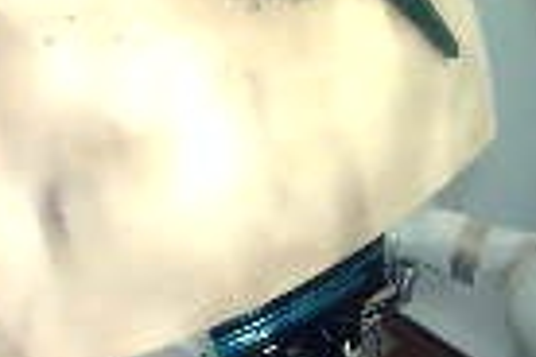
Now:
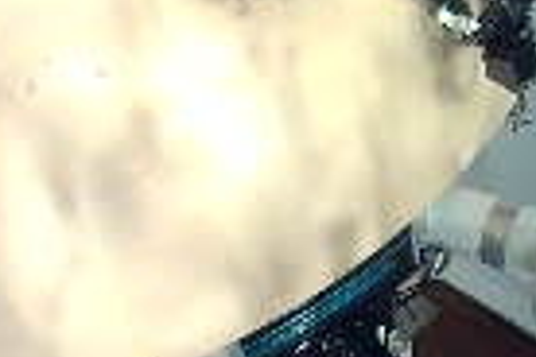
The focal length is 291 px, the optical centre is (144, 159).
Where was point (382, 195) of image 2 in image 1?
[362, 202]
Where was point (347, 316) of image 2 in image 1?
[315, 323]
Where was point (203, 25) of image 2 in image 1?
[219, 14]
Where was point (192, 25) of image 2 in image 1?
[209, 12]
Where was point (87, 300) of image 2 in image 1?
[67, 265]
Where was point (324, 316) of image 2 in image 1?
[294, 319]
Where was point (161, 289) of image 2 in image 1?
[144, 262]
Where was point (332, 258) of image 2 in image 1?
[310, 255]
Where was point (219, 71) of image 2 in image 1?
[227, 58]
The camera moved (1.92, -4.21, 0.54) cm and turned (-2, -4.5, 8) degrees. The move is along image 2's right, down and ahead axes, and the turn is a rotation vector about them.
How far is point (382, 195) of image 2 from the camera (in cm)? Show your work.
In image 1: (362, 202)
Lens distortion: too large to triangulate
Depth ≈ 29.6 cm
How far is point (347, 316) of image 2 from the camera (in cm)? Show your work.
In image 1: (315, 323)
Lens distortion: too large to triangulate
Depth ≈ 37.6 cm
